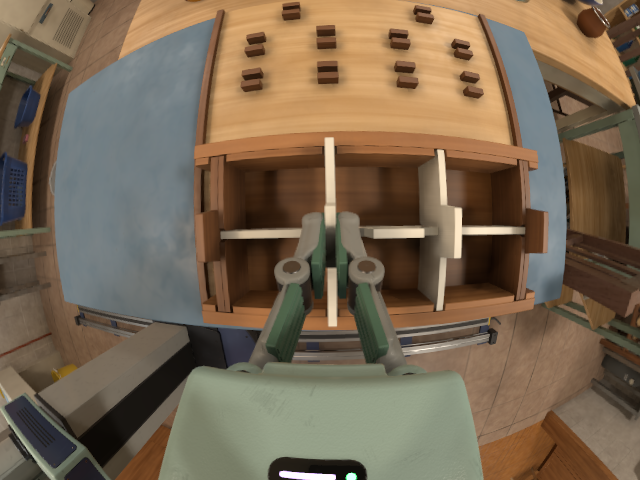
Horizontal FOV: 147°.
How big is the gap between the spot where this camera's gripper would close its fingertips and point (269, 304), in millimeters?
92

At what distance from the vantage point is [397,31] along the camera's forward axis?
20.8cm

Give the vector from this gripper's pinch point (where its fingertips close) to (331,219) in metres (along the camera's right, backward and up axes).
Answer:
(0.000, 0.003, 0.013)

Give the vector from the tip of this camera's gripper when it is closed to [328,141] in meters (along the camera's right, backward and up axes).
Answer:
(0.000, -0.016, 0.066)

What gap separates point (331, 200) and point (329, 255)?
40 mm

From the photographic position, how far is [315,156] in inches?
7.13

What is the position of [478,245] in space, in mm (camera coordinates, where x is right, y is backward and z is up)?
(163, -221, -6)

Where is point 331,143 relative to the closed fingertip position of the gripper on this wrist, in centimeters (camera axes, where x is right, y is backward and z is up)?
(0.2, -1.6, 6.5)

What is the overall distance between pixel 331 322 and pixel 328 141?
0.120 meters

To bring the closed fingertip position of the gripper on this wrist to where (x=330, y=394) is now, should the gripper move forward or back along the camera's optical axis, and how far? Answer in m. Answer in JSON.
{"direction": "back", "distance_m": 0.089}

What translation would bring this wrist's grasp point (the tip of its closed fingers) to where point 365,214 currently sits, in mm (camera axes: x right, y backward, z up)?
(36, -89, 26)

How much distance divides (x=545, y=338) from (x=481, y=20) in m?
1.734

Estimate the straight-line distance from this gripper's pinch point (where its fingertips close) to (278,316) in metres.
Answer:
0.062

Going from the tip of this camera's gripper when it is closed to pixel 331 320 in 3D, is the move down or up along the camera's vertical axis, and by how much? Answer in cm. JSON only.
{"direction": "down", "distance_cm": 5.2}

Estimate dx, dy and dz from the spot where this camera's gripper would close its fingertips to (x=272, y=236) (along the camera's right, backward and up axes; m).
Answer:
(-0.041, -0.046, 0.005)

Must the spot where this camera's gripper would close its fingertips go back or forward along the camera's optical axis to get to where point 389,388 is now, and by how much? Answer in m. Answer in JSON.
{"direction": "back", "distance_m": 0.089}

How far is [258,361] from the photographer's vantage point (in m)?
0.076

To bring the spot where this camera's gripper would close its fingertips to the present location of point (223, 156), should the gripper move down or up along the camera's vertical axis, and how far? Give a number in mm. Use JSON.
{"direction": "up", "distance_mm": 68}

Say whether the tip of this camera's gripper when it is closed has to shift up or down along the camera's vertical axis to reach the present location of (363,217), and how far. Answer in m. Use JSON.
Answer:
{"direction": "up", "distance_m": 0.023}

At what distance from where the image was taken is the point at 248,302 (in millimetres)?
201
